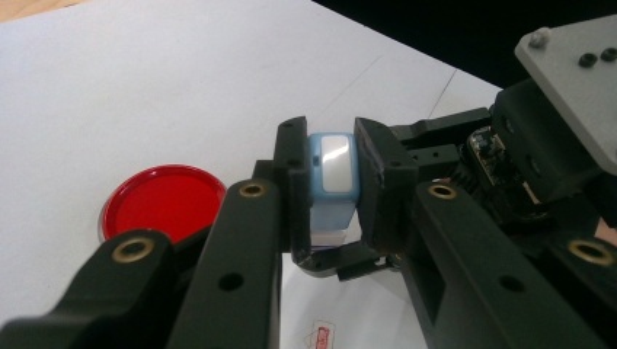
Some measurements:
Operator: Tell me how far into the scene the surface at (50, 201) sits, measured from the camera.
Robot: approx. 201 millimeters
Operator: Tell me how far into the scene the surface at (395, 307) sits, measured from the camera.
Robot: approx. 205 millimeters
Operator: Tell me how far into the scene the surface at (578, 237) sits, measured from the camera.
Robot: approx. 64 millimeters
Operator: Tell me how far into the scene the surface at (414, 35) sits, measured from the camera.
Robot: approx. 637 millimeters
Operator: Tell me how far into the scene the surface at (50, 141) sits, measured from the camera.
Robot: approx. 229 millimeters
Operator: Tell me how far into the scene the surface at (240, 242) sits, measured from the camera.
Robot: approx. 63 millimeters
Operator: Where along the depth axis is the surface at (444, 275), counting from the camera?
Robot: approx. 63 millimeters
Operator: How far would I have to move to get from the surface at (578, 237) to the surface at (414, 35) in a straight line?
Robot: approx. 663 millimeters
